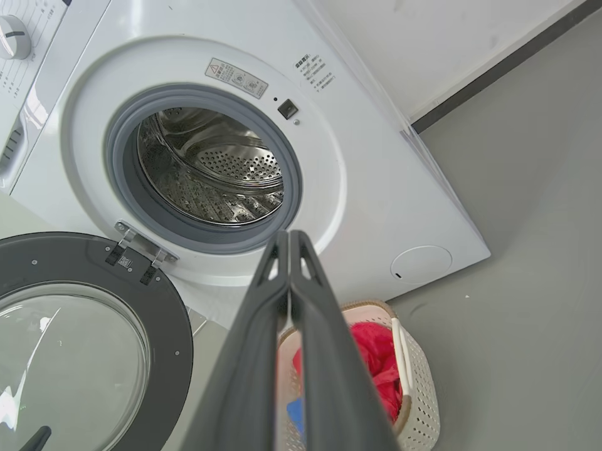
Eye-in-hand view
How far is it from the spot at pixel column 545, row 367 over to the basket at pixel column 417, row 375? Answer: Straight line: 18.6 cm.
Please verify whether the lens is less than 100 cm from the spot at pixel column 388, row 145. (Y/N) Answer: Y
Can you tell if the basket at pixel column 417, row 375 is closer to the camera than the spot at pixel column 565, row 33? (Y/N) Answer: Y
